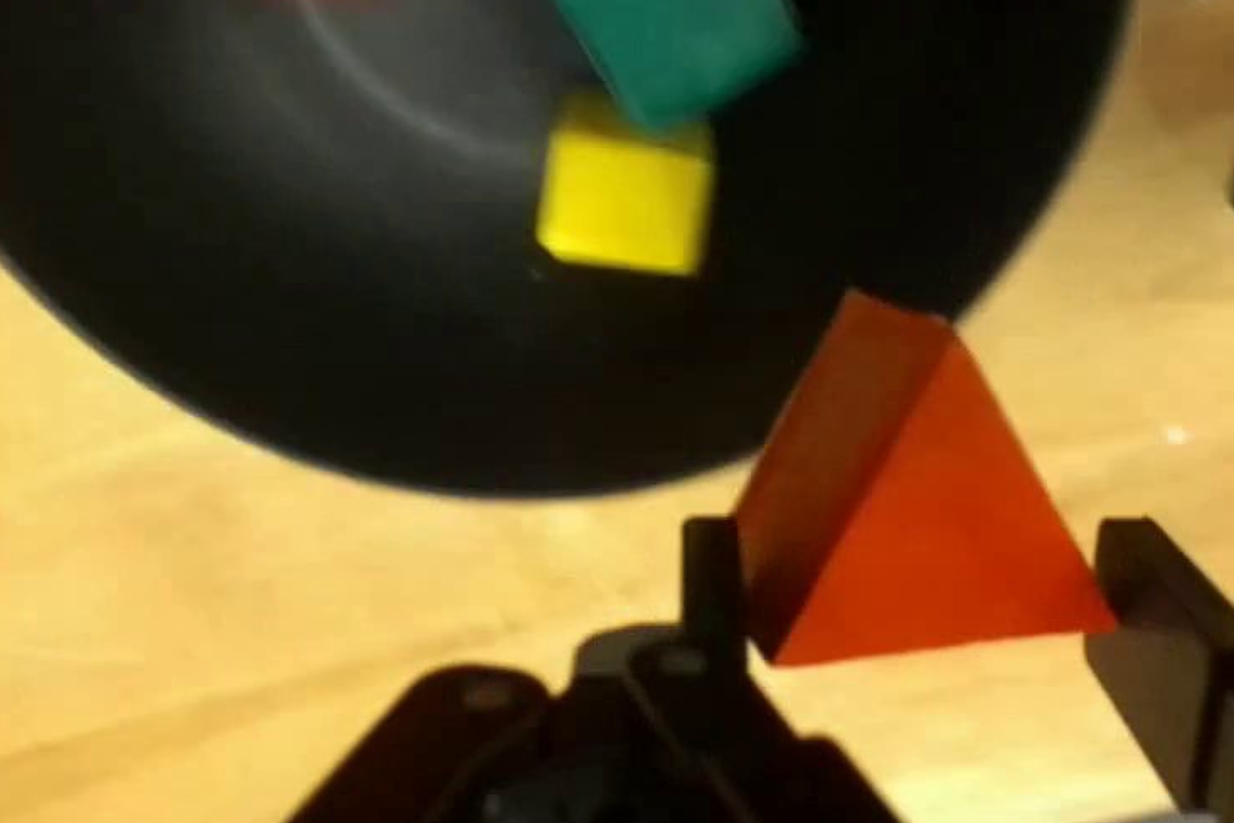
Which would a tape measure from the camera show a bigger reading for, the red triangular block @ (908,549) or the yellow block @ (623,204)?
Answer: the yellow block
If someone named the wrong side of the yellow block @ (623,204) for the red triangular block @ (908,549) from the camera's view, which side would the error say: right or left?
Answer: left
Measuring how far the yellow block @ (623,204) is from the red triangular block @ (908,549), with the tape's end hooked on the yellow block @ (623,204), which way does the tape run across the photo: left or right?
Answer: right
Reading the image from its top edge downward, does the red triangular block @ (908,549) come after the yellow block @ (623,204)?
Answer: yes
